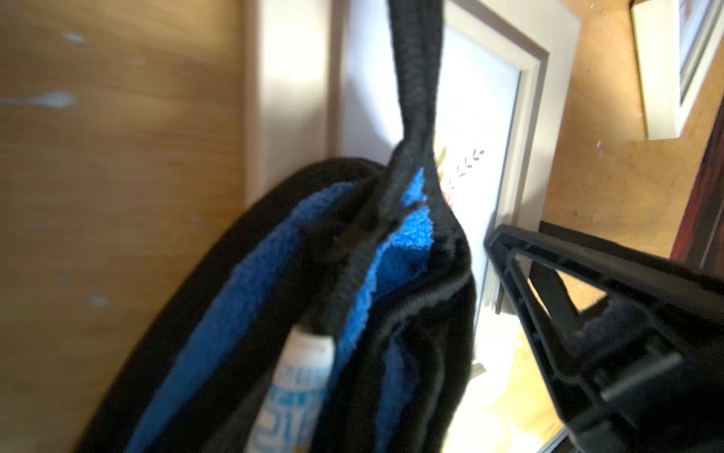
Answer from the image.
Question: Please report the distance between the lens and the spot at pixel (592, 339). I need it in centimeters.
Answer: 10.2 centimeters

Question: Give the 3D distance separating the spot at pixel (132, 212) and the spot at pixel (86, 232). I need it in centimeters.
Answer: 1.0 centimeters

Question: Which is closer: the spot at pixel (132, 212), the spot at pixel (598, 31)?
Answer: the spot at pixel (132, 212)

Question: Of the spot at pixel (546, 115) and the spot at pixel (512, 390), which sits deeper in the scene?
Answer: the spot at pixel (512, 390)

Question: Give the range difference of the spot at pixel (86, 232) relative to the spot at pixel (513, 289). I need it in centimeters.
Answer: -7.1 centimeters

